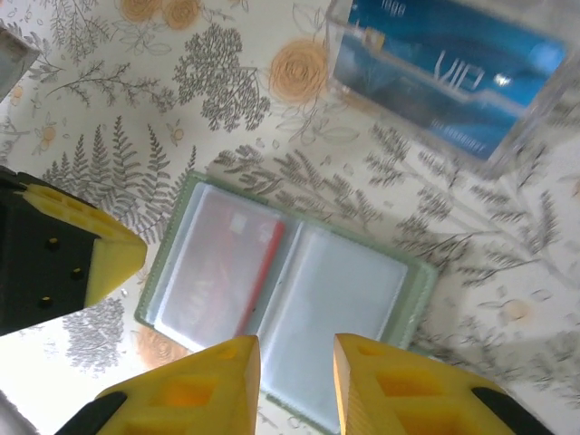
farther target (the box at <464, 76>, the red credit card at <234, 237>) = red credit card
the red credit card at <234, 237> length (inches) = 3.6
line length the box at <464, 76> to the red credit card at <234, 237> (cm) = 14.2
